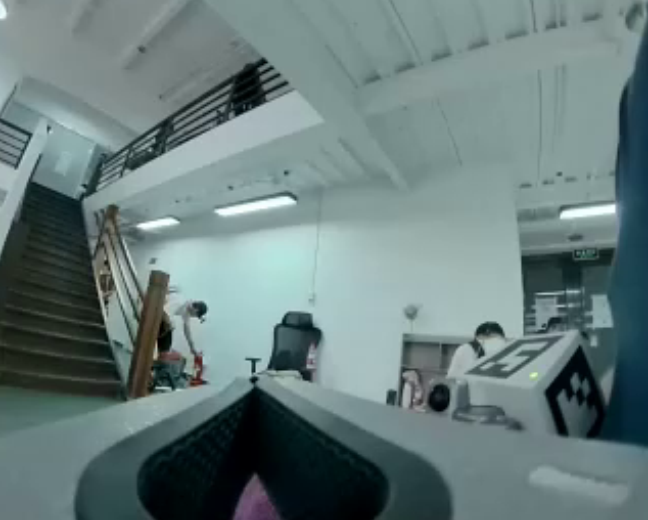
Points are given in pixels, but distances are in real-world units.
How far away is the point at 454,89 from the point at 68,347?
3.907 metres

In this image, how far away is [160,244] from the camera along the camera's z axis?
17.332 feet

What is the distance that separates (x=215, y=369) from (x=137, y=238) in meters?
3.669

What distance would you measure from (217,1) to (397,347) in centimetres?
286.7

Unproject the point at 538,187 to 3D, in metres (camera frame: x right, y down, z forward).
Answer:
(2.429, -0.752, 3.167)

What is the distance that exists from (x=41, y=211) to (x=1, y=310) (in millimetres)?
3469

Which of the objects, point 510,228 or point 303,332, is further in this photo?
point 303,332

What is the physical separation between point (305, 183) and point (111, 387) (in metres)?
3.017

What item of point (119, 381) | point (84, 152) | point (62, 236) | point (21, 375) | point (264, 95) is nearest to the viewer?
point (21, 375)

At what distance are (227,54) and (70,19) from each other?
3.703m

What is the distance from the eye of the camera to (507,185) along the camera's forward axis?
262.4cm

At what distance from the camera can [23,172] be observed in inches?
63.94

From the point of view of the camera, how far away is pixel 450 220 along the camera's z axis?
111.11 inches

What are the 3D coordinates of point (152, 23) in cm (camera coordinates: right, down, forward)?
(-330.3, -479.2, 453.4)

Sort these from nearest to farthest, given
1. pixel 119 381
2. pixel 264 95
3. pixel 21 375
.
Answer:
1. pixel 21 375
2. pixel 119 381
3. pixel 264 95

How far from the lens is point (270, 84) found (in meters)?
3.145

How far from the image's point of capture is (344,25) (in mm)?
1557

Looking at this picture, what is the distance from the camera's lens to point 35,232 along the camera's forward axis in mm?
3286

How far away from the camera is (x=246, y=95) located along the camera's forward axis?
315.3 cm

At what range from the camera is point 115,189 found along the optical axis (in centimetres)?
412.1

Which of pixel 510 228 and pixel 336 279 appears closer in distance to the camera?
pixel 510 228

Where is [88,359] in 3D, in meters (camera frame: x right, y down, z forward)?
(-2.246, 1.042, 2.437)
